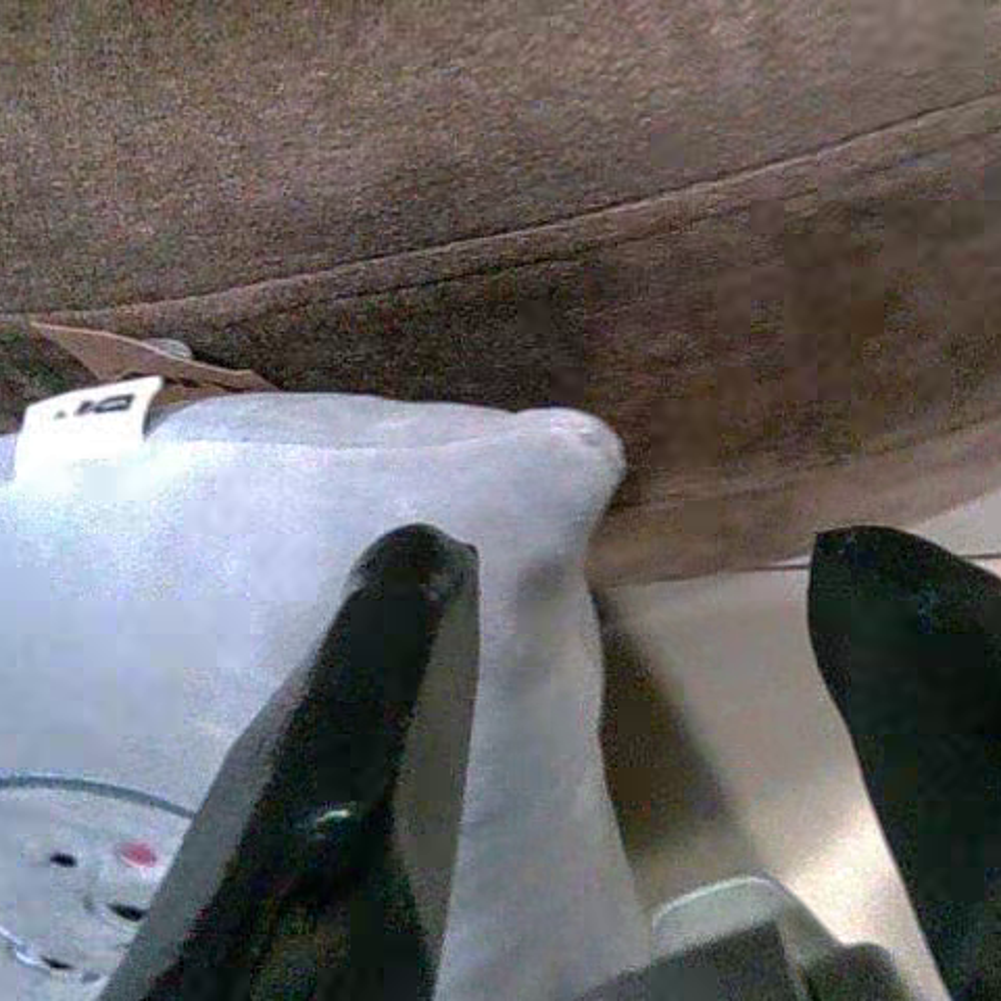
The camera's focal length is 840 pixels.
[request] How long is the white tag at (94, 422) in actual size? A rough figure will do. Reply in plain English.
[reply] At full length, the white tag at (94, 422) measures close to 3 cm.
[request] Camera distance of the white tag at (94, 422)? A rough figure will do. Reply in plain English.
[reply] The estimated depth of the white tag at (94, 422) from the camera is 16 cm.
